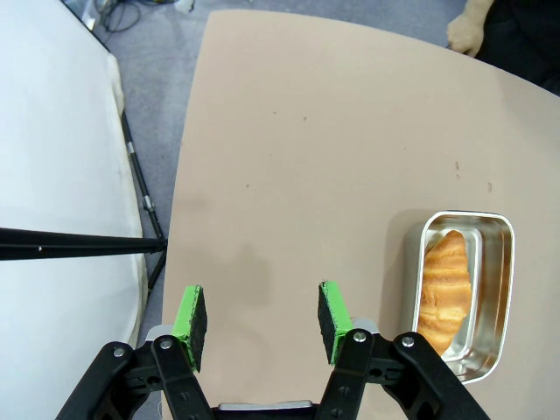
The depth at the spot at pixel column 334, row 68 is 0.337 meters.
In camera coordinates, the spot at pixel column 24, row 339 has a depth of 0.478 meters.
The camera is separated from the spot at pixel column 373, row 312 by 0.320 meters.
